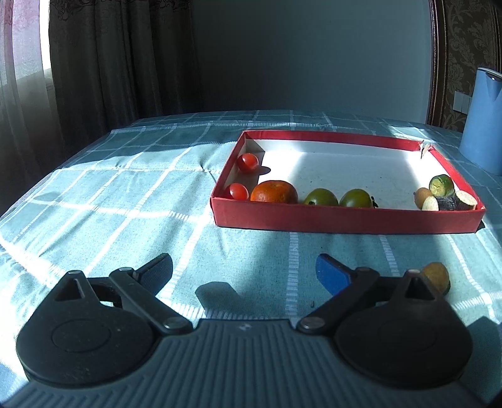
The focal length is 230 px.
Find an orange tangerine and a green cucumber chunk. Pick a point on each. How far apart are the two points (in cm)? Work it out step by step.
Orange tangerine: at (275, 192), depth: about 21.2 cm
Green cucumber chunk: at (441, 185), depth: about 22.1 cm
Offset across the image: about 22.6 cm
Depth offset = 22.1 - 21.2 = 0.9 cm
Distance = sqrt(offset across the image^2 + depth offset^2) = sqrt(22.6^2 + 0.9^2) = 22.6 cm
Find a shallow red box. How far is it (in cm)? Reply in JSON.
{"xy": [345, 217], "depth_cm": 19.3}
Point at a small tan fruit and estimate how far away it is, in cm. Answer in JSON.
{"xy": [424, 195], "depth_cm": 21.4}
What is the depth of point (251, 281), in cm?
17.2
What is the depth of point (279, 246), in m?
0.200
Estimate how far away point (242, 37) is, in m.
1.016
